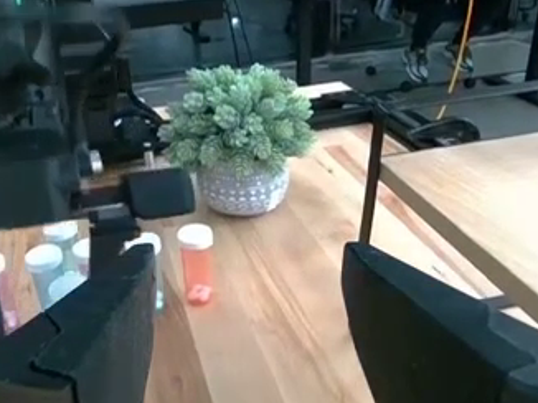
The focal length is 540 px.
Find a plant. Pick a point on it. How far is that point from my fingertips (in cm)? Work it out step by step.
Where the fingertips would meet: at (259, 263), depth ≈ 10.9 cm
Plant: at (238, 128), depth ≈ 47.9 cm
Ahead = object depth − fingertip depth = 47.9 − 10.9 = 37.0 cm
Right of the fingertips ≈ 1.7 cm
Down from the fingertips ≈ -5.7 cm
Total distance = √(ahead² + right² + down²) = √(37.0² + 1.7² + (-5.7)²) = 37.5 cm
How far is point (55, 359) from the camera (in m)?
0.061
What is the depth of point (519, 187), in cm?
27.0
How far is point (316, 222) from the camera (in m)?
0.523
